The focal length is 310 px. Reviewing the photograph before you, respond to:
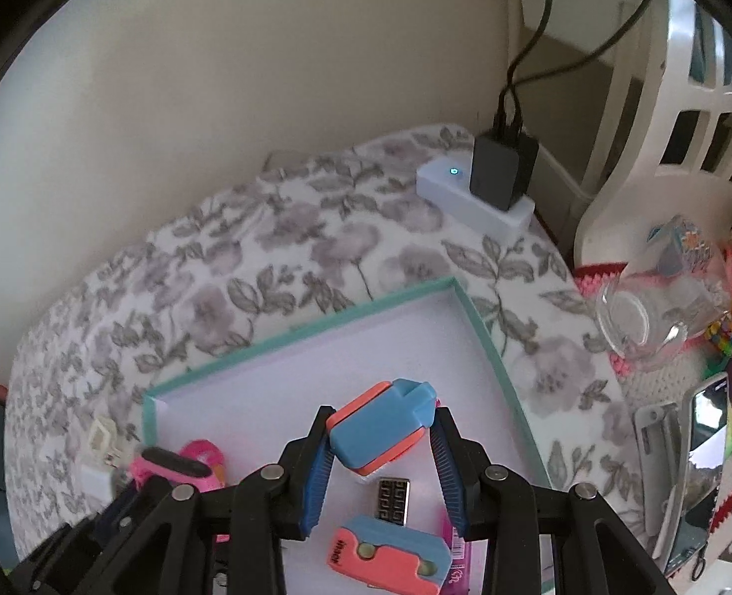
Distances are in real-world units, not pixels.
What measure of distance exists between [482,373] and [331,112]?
1.228ft

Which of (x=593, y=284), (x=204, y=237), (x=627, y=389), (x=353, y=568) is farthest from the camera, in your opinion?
(x=204, y=237)

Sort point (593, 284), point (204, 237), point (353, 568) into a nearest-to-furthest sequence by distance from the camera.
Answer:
1. point (353, 568)
2. point (593, 284)
3. point (204, 237)

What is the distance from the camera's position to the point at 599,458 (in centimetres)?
15.1

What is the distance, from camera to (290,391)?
222mm

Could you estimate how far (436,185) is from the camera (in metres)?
0.27

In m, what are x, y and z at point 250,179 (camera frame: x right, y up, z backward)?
(-0.162, 0.169, -0.389)

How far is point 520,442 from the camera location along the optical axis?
16.7 cm

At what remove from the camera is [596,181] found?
0.794 ft

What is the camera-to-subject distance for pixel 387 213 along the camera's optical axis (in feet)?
0.98

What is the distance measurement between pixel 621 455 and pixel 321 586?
0.24 meters

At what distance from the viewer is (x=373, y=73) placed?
1.082ft

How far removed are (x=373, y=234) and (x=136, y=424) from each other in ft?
1.03

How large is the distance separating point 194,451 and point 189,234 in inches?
11.45

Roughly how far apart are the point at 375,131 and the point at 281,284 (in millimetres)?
277

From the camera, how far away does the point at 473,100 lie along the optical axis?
0.37 metres

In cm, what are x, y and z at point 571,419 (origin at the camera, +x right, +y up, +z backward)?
(14.9, -8.4, -17.2)

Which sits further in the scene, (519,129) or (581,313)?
(581,313)

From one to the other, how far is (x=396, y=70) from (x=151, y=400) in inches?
18.73

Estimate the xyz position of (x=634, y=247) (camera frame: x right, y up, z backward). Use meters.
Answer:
(0.272, 0.062, -0.221)

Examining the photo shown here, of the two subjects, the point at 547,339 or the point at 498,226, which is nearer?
the point at 547,339

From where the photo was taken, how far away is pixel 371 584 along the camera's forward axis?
4.64 inches

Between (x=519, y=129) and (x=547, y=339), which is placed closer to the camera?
(x=519, y=129)
